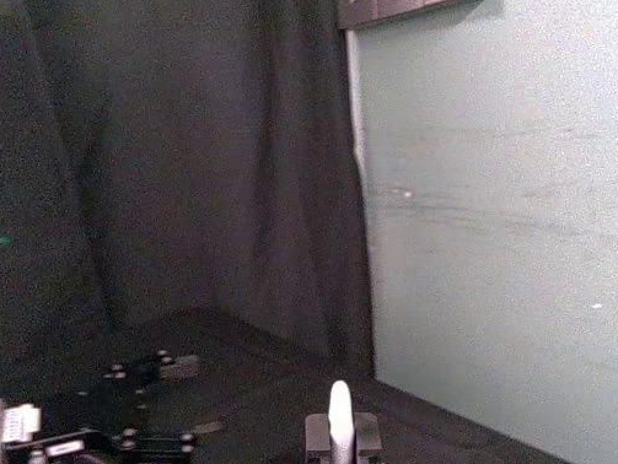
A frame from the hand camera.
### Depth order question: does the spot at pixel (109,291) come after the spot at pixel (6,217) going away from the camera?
yes

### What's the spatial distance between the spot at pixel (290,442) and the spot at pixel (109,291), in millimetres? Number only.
466

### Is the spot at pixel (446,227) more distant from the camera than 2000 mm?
no

